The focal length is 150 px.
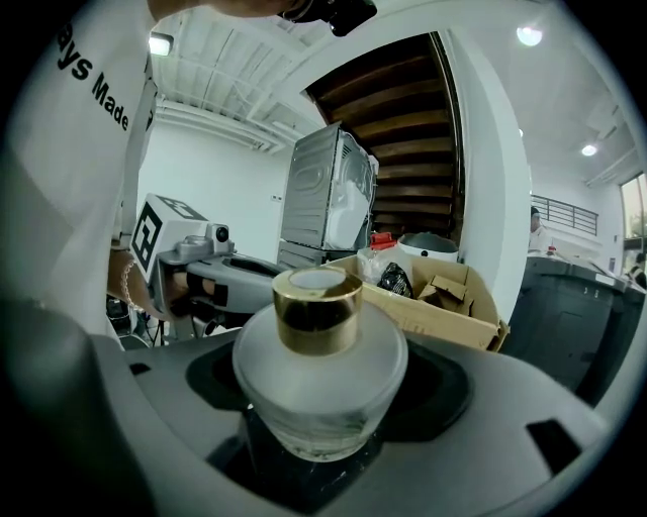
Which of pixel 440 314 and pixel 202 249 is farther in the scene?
pixel 440 314

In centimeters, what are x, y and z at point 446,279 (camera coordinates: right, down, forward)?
(61.3, 11.3, 64.8)

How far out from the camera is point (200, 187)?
67.06 inches

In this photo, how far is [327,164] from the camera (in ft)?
2.844

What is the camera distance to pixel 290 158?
2529 mm

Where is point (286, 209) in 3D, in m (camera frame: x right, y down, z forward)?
(-0.291, -0.368, 1.143)

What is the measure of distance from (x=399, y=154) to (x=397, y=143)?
12.7 cm

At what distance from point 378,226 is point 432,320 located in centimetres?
225.8

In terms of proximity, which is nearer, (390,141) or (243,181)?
(390,141)

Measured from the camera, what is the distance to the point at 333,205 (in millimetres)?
894

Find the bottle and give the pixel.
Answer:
[320, 370]

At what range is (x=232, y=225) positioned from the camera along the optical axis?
2.144 metres

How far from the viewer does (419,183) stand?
1.567 metres

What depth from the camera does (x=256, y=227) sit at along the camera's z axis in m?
2.423

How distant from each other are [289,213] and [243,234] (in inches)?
62.19

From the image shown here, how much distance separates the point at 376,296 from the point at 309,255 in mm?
647

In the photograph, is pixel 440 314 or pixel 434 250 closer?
pixel 440 314

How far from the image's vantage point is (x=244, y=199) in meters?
2.184
